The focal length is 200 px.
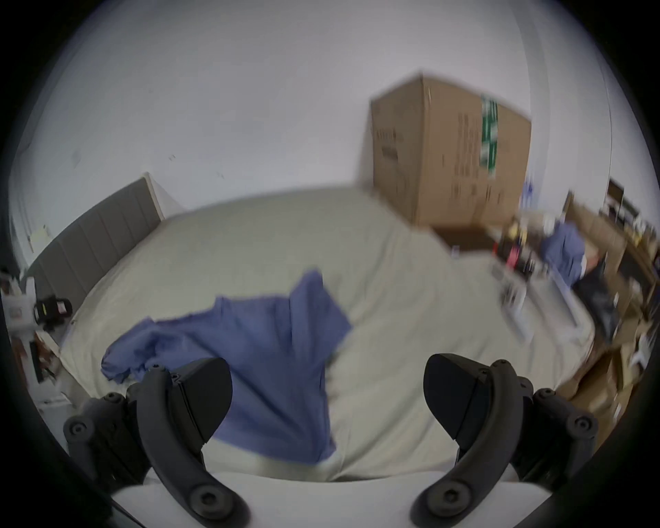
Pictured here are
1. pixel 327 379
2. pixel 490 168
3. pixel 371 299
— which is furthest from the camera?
pixel 490 168

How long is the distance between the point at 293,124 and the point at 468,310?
1112 mm

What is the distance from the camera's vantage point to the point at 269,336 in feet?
1.056

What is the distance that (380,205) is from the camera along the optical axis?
2.643 feet

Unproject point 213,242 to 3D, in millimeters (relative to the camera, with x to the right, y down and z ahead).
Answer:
(-419, -79, 621)

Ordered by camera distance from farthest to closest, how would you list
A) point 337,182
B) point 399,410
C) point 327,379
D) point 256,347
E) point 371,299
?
1. point 337,182
2. point 371,299
3. point 256,347
4. point 327,379
5. point 399,410

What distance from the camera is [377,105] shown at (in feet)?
2.208

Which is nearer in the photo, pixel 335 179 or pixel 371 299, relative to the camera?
pixel 371 299

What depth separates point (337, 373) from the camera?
10.87 inches

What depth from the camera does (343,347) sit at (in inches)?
12.30

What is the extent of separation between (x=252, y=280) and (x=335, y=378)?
30.4 cm

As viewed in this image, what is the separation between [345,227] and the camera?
0.643m

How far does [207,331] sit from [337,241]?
419 mm

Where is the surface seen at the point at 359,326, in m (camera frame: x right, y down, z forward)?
(0.054, 0.113, 0.344)

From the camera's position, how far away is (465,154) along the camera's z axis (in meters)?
0.460

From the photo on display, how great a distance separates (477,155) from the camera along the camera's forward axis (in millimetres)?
456

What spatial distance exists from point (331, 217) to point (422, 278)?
41.0 centimetres

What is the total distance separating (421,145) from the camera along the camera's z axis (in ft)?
1.505

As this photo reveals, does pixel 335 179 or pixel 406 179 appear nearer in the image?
pixel 406 179

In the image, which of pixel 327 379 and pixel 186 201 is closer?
pixel 327 379

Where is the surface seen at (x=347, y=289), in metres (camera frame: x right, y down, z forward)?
(0.037, 0.054, 0.419)

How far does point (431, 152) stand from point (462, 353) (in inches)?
20.96

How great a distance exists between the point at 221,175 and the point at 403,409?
130.2 cm
